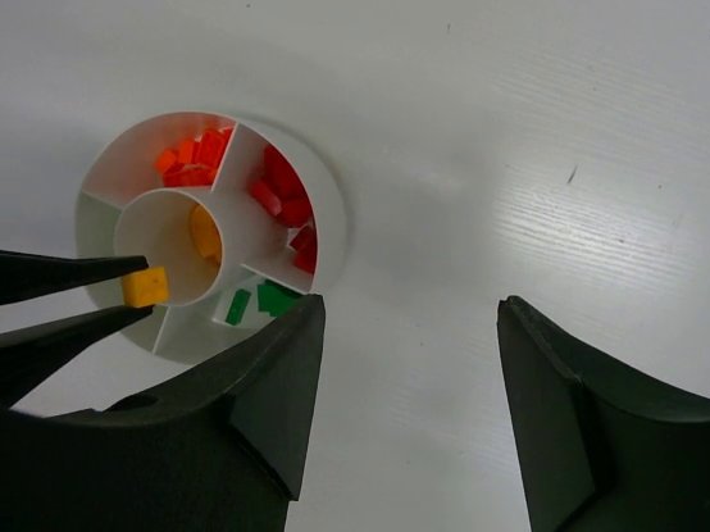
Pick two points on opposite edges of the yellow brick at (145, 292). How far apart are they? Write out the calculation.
Actual size ≈ 1.6 cm
Edges: (142, 270), (148, 306)
Apparent size = √((148 - 142)² + (306 - 270)²) = 36 px
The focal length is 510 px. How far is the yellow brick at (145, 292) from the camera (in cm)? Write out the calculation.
Distance = focal length × actual size / apparent size = 510 × 1.6 / 36 = 22.7 cm
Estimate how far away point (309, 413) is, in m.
0.127
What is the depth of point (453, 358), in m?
0.372
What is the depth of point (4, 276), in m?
0.171
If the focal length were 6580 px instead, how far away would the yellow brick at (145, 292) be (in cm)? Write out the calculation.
Distance = focal length × actual size / apparent size = 6580 × 1.6 / 36 = 292.4 cm
